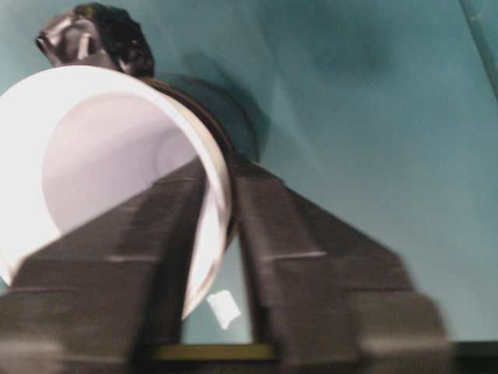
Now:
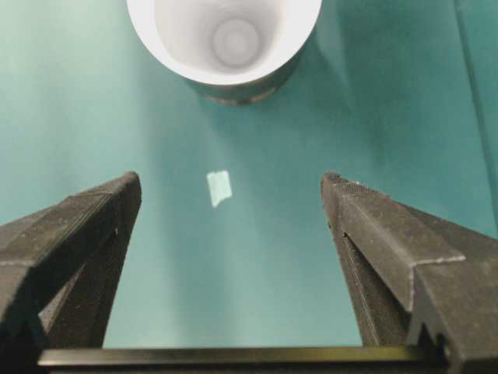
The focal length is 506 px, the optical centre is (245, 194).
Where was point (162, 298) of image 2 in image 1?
out of view
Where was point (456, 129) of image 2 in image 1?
[493, 171]
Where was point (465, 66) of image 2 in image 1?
[493, 85]
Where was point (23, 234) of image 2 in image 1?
on the gripper
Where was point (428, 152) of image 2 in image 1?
[459, 208]
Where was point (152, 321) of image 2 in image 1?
out of view
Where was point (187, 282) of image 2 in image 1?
out of view
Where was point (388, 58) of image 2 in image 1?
[383, 101]
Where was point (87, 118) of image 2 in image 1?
hidden
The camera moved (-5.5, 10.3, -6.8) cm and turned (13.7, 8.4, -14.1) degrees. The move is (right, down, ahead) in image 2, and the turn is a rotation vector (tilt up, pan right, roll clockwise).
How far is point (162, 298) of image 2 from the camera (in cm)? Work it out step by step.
Match in image 1: out of view, so can't triangulate
Depth: about 29.4 cm
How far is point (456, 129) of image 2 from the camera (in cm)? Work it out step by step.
Match in image 1: (493, 171)
Lens distortion: small
Without the rotation = (493, 171) rotated by (-13.7, -8.4, 14.1) degrees = (397, 341)
Parallax in y = 341 - 129 = 212 px
Pixels from centre = 341 - 194 = 147 px
Depth = (focal length * move down - pixels from centre * move ahead) / parallax = (506 * 10.3 - 147 * (-6.8)) / 212 = (5211.8 - (-999.6)) / 212 = 6211.4 / 212 = 29.3 cm
